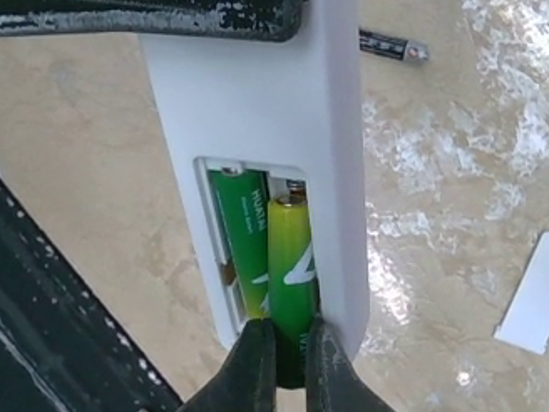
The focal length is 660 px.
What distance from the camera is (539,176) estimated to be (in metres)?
0.309

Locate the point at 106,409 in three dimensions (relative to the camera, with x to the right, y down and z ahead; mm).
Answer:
(-100, 121, 389)

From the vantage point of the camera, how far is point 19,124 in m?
0.365

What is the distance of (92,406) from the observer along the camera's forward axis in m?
0.390

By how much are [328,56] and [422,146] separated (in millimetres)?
222

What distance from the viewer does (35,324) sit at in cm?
38.7

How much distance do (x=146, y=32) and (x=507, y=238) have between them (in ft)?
0.838

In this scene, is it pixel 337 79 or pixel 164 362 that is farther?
pixel 164 362

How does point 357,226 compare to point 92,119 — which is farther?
point 92,119

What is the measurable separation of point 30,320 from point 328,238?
12.05 inches

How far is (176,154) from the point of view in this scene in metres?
0.131

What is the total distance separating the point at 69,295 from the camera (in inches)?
14.94

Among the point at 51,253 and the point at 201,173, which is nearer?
the point at 201,173

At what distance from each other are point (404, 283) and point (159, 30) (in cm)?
25.5

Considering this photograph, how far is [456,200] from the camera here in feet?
1.053

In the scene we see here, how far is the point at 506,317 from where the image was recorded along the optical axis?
326mm

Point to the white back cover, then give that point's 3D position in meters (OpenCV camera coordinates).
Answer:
[541, 292], at (0.132, 0.043, 0.319)

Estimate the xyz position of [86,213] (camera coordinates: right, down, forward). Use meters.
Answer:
(-0.104, 0.005, 0.368)
